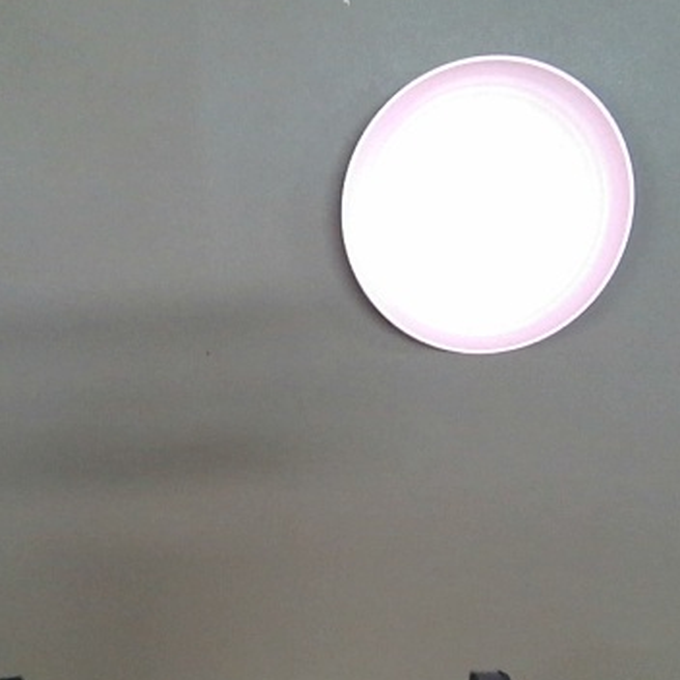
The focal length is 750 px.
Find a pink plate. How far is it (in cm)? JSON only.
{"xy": [489, 180], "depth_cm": 51.4}
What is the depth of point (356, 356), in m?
0.56
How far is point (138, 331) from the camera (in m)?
0.57
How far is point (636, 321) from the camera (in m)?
0.54
